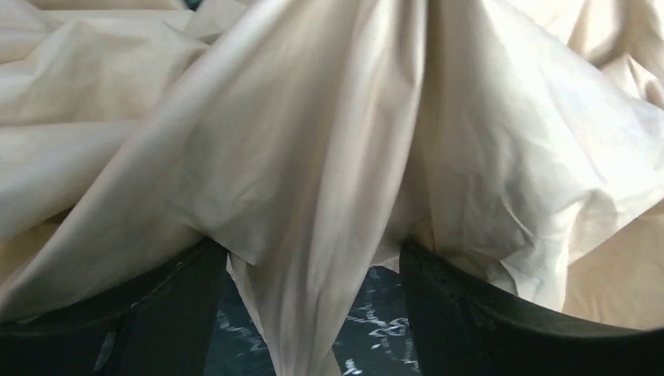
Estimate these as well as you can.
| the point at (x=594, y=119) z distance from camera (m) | 0.137 |
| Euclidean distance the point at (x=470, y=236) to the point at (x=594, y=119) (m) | 0.062 |
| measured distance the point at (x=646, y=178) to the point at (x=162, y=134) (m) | 0.175 |
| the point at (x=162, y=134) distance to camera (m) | 0.103 |
